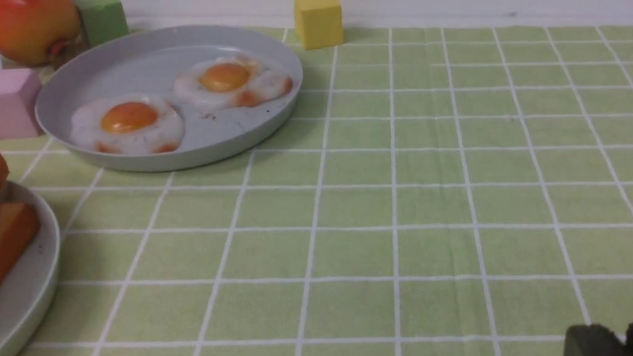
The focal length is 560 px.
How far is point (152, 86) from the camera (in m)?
0.440
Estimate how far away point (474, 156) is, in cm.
38.0
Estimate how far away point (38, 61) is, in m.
0.455
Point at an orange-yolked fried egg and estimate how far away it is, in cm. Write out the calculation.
Pixel: (129, 124)
Endpoints: (72, 124), (183, 124)
Size in pixels = 183 - 72 = 111 px
Real size: about 7.7 cm
Depth = focal length * real size / size in pixels = 560 * 7.7 / 111 = 38.8 cm
